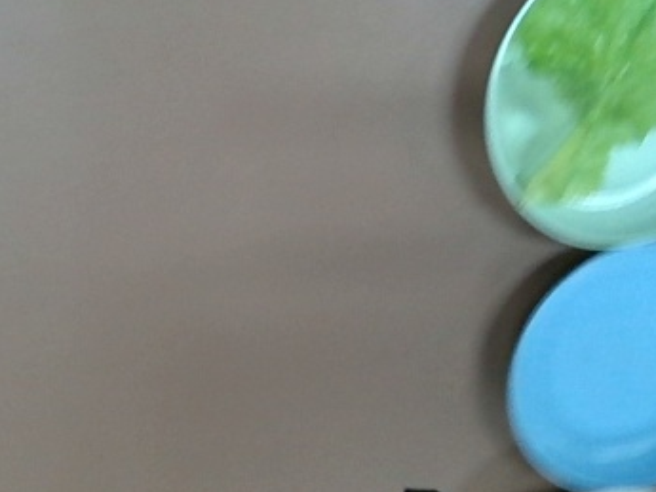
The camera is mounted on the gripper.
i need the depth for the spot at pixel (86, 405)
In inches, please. 19.8 inches.
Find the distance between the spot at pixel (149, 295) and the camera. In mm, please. 493 millimetres.
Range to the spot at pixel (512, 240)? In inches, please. 21.4 inches.
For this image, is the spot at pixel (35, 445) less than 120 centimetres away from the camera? Yep.
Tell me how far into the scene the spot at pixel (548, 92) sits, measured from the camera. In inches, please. 19.9 inches.
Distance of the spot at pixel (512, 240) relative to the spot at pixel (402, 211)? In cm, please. 8.5 centimetres.
